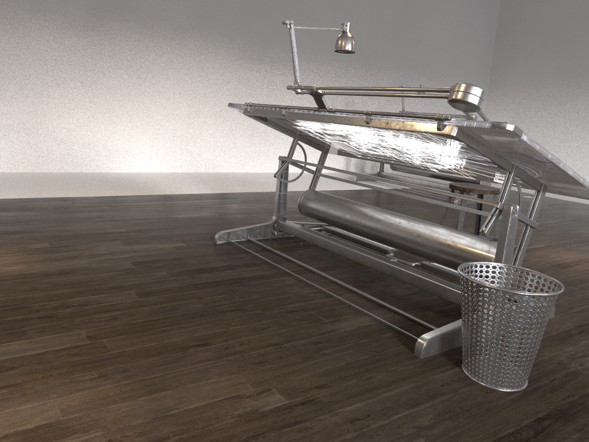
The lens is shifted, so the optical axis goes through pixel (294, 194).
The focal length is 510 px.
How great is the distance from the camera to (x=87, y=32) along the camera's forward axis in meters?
5.71

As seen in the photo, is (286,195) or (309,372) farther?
(286,195)

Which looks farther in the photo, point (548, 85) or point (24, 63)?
point (548, 85)

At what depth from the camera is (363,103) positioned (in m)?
8.27

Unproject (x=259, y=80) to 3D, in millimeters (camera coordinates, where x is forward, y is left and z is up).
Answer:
(7078, 492, 1584)

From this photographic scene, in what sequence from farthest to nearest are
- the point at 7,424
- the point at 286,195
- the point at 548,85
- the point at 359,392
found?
the point at 548,85 → the point at 286,195 → the point at 359,392 → the point at 7,424

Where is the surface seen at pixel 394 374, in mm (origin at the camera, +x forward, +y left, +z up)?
(1807, -354, -638)

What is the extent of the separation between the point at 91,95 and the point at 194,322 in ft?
14.8

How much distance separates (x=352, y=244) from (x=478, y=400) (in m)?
1.98

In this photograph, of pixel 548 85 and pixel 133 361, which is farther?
pixel 548 85

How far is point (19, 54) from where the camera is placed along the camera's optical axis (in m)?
5.36

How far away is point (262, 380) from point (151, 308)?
0.74 meters

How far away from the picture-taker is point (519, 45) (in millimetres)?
9535

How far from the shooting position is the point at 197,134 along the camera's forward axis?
21.9 ft

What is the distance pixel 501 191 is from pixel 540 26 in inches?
331

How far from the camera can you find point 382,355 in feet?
6.36

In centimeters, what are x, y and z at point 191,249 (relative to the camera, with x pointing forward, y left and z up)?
(315, 63, -34)

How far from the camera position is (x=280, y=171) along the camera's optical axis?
3444mm

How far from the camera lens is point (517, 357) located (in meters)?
2.02

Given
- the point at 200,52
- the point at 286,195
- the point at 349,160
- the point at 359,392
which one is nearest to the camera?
the point at 359,392

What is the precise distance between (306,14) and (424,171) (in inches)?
111

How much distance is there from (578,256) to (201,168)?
458 centimetres

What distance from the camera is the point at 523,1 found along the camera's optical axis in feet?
31.0
